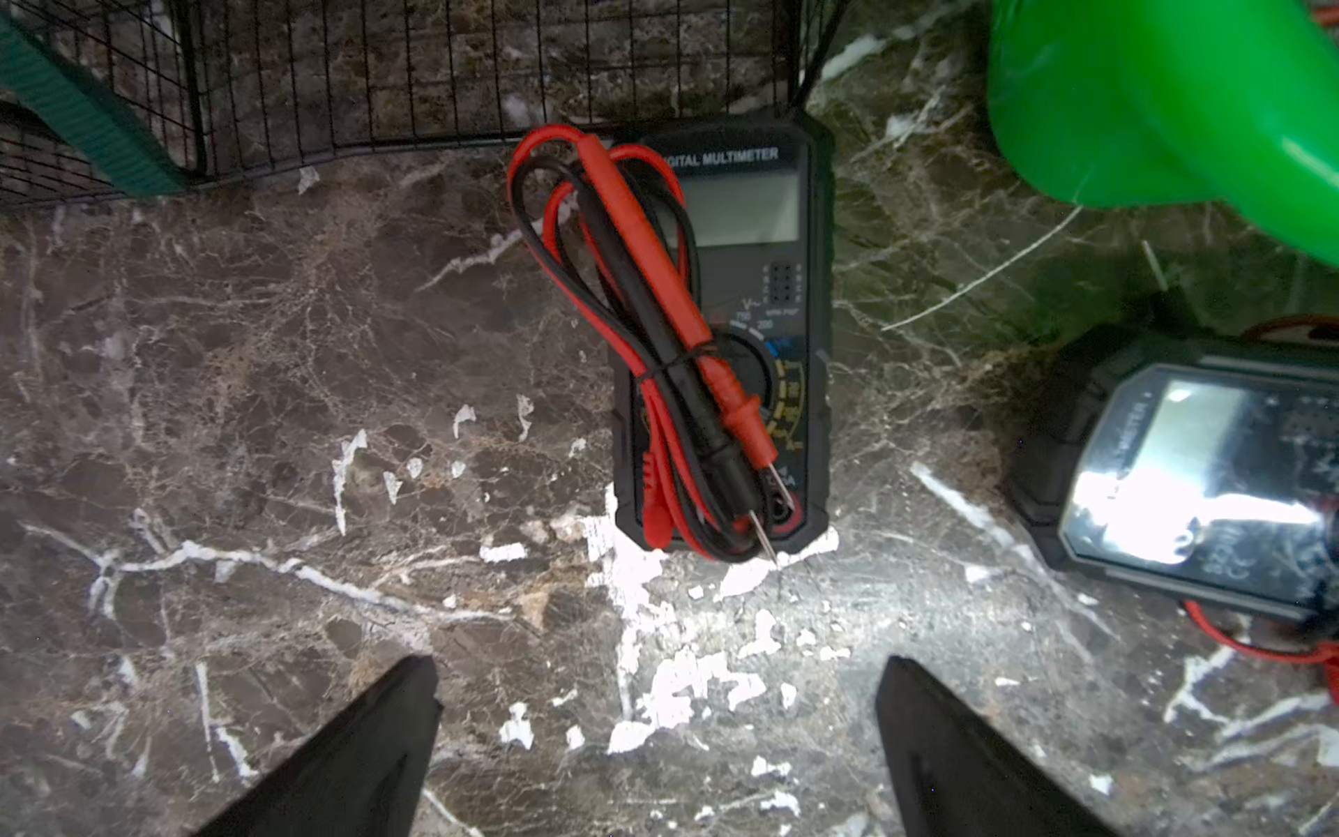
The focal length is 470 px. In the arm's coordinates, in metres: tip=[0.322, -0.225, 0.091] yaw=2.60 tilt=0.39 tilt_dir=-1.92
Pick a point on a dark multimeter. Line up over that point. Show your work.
Dark multimeter: pixel (1174, 480)
Going straight down, the gripper lands at: (671, 545)
Error right in the picture: about 0.129 m
Error up in the picture: about 0.032 m
Picture right, in the arm's axes = (cos(yaw), sin(yaw)) = (cos(2.60), sin(2.60)) = (-0.857, 0.516)
Picture up, in the arm's axes = (-sin(yaw), cos(yaw)) = (-0.516, -0.857)
Move = error right * picture right + error up * picture up = 0.129 * (-0.857, 0.516) + 0.032 * (-0.516, -0.857) = (-0.127, 0.039) m
Target = tip + move = (0.322, -0.225) + (-0.127, 0.039) = (0.195, -0.186) m
Distance to move = sqrt((-0.127)^2 + 0.039^2) = 0.133 m
Lined up to begin with (within 0.02 m)? 0.133 >= 0.02, so no
